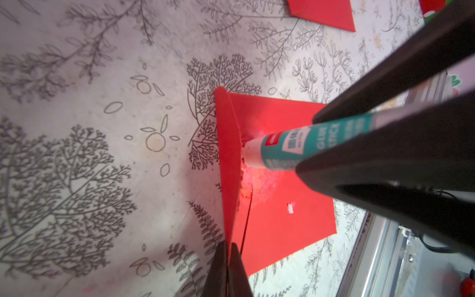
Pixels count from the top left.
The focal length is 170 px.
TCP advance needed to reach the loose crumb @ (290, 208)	3 cm.
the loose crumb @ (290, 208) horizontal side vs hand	Right.
